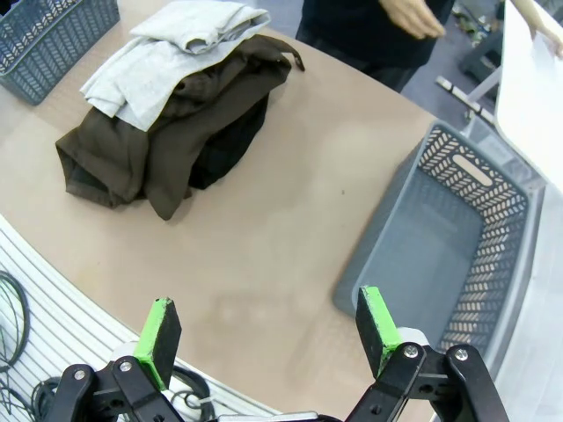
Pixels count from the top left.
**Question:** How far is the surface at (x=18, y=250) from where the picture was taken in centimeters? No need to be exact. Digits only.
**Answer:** 54

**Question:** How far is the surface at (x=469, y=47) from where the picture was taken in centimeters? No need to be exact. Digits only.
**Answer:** 195

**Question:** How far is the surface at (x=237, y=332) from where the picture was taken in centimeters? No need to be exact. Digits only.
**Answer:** 43

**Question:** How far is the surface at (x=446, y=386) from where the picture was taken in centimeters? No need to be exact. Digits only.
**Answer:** 8

